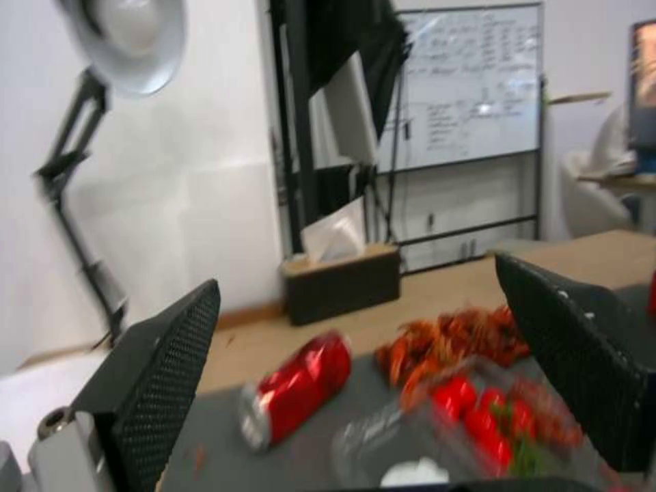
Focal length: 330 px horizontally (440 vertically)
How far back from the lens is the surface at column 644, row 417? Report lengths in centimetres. Around 6.6 centimetres
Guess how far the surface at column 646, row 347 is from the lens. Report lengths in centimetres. Around 7.0 centimetres
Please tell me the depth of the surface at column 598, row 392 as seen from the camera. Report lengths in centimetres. Around 7.6 centimetres
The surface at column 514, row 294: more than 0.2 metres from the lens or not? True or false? False
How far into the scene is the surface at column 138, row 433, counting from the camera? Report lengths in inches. Around 2.9 inches
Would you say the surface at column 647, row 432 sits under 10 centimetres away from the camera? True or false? True
